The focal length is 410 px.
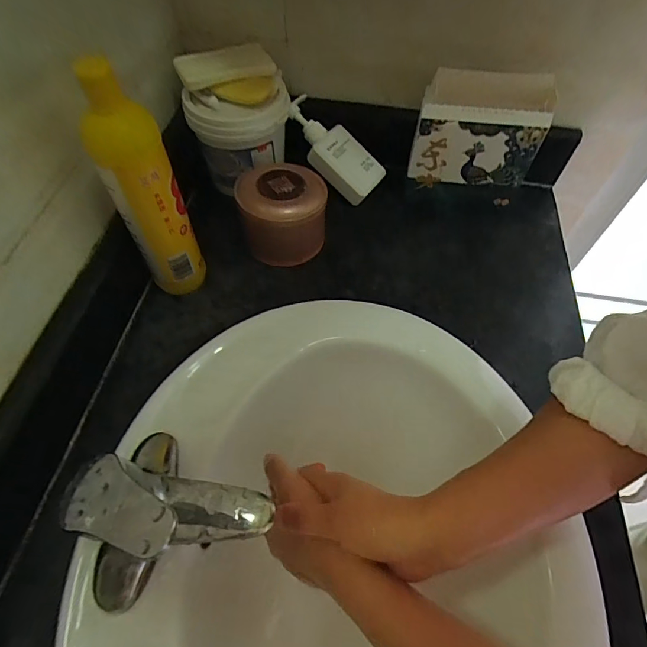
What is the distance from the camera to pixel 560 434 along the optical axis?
27.8cm

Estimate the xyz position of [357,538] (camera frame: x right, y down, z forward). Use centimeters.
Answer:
(2.3, 14.7, 28.2)

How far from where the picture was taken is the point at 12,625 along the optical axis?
1.002 feet

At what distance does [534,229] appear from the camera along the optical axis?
0.539 meters

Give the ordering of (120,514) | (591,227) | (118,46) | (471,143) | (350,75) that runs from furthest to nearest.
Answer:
(591,227)
(350,75)
(471,143)
(118,46)
(120,514)

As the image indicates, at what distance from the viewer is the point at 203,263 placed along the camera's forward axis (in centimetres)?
47.4

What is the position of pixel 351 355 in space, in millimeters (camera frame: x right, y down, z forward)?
(29, 34, 434)

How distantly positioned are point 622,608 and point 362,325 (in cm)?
31.6

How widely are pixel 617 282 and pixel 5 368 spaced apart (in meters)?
1.076

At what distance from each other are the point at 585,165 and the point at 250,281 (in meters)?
0.482

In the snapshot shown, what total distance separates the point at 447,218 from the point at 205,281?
1.059 ft

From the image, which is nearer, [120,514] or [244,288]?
[120,514]

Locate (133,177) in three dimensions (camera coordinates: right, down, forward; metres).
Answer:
(-0.156, -0.121, 0.340)

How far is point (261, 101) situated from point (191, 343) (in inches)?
11.71

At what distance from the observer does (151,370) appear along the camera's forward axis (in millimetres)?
420

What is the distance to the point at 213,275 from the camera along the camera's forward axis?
0.495m

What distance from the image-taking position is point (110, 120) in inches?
12.36

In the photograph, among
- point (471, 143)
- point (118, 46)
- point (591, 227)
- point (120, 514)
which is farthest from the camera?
point (591, 227)

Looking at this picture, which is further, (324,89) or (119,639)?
(324,89)

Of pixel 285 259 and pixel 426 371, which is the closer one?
pixel 426 371

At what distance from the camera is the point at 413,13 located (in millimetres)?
464

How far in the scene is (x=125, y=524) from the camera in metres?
0.224

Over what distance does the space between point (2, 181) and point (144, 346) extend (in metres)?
0.191
